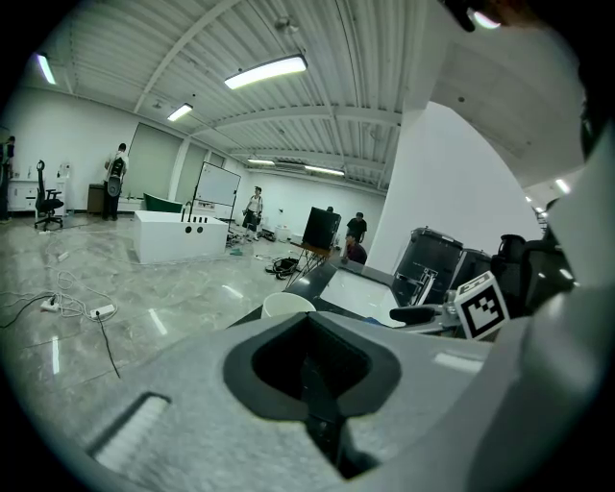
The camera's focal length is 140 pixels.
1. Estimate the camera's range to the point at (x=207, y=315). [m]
The point at (x=207, y=315) sits about 1.155 meters away.
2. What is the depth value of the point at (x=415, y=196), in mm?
Roughly 1283 millimeters from the viewpoint.
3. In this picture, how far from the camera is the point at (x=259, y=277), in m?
2.239 meters or so.
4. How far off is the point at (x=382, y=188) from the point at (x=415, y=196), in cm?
~324.4 centimeters
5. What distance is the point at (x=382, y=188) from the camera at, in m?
It's roughly 4.044 meters from the lens.
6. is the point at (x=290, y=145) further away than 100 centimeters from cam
yes
